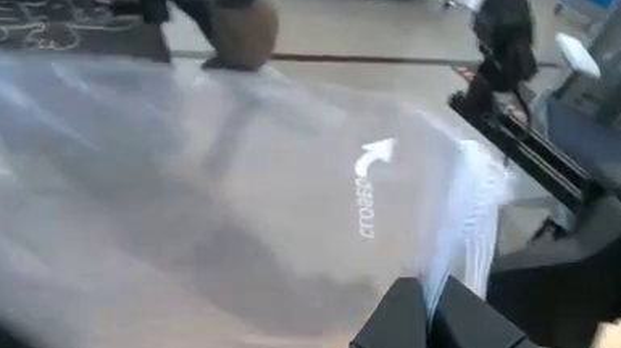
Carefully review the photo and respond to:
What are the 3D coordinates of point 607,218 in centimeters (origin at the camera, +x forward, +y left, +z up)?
(18.1, -10.9, -1.6)

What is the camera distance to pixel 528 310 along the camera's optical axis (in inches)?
6.96

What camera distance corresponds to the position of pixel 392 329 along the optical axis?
75 millimetres

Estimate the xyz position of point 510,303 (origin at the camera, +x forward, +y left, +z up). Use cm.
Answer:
(17.6, -7.0, -4.6)

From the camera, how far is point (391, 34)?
3580 millimetres

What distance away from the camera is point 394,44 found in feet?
11.30

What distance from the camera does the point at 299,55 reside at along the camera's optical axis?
2.90 metres

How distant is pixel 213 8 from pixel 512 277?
22.79 inches

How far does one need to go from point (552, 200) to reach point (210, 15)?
488 mm

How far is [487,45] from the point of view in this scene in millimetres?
691

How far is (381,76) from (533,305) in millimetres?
2935

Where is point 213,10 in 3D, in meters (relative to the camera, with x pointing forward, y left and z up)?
(0.671, 0.115, 0.198)

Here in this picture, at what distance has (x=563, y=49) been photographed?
70.64 inches

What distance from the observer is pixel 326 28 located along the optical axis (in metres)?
3.34

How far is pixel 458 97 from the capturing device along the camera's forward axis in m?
0.74

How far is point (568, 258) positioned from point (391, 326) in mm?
124
